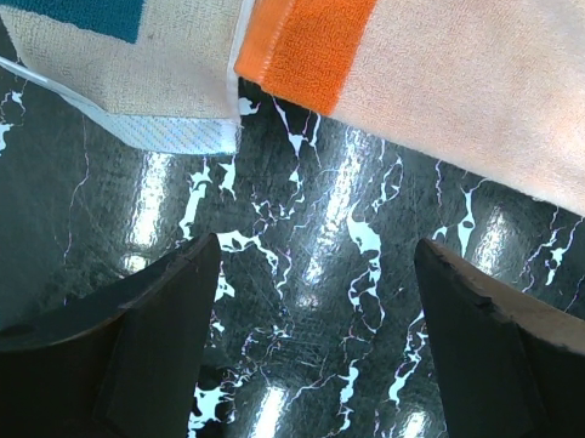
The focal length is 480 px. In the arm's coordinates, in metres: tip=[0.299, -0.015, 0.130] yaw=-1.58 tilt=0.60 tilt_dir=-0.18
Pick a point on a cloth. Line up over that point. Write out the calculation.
Cloth: at (517, 37)
Going straight down, the gripper lands at: (294, 162)
Offset right in the image: about 0.112 m
Offset up in the image: about 0.069 m
Image right, in the arm's axes = (cos(yaw), sin(yaw)) = (cos(-1.58), sin(-1.58)) = (-0.009, -1.000)
Image up, in the arm's axes = (-sin(yaw), cos(yaw)) = (1.000, -0.009)
Move = offset right * image right + offset up * image up = 0.112 * (-0.009, -1.000) + 0.069 * (1.000, -0.009) = (0.068, -0.113) m
Target = tip + move = (0.299, -0.015) + (0.068, -0.113) = (0.367, -0.128) m
Length of the move = sqrt(0.068^2 + (-0.113)^2) = 0.132 m
Lined up to begin with (within 0.02 m)? 0.132 >= 0.02, so no
